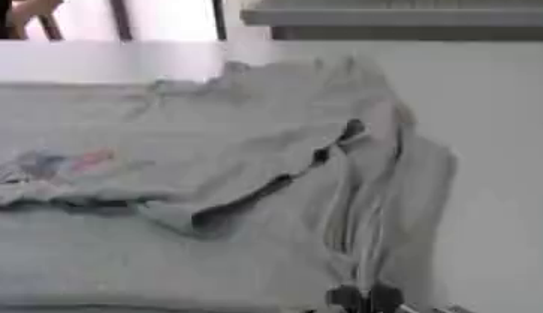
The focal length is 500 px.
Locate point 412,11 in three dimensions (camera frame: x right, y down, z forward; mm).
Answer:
(329, -338, 1142)

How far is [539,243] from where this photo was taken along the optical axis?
0.259 metres

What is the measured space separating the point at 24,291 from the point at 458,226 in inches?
9.49

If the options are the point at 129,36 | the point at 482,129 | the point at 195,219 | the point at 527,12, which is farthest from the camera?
the point at 129,36

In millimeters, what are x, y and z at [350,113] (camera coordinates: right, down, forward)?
(71, -38, 435)

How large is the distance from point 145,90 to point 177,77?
5.9 centimetres

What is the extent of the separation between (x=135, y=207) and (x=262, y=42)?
0.427 metres

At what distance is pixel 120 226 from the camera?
12.63 inches

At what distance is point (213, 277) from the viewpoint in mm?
262

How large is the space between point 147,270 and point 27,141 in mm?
236

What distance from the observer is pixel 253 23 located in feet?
4.151

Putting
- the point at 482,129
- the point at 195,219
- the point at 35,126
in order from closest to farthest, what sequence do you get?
the point at 195,219 < the point at 482,129 < the point at 35,126

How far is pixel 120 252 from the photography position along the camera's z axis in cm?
29.6

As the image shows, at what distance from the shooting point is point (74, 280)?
27.8cm

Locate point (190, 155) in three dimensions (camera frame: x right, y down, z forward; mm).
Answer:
(-59, 0, 393)

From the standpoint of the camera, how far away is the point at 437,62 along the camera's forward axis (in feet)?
1.895

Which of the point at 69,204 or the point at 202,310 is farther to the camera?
the point at 69,204

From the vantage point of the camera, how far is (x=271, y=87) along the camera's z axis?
52.2cm

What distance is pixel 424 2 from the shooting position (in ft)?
3.928

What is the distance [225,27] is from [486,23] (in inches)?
23.84

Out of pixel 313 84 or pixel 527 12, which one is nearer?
pixel 313 84

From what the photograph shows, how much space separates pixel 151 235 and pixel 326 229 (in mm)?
106

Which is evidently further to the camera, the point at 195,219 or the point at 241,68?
the point at 241,68
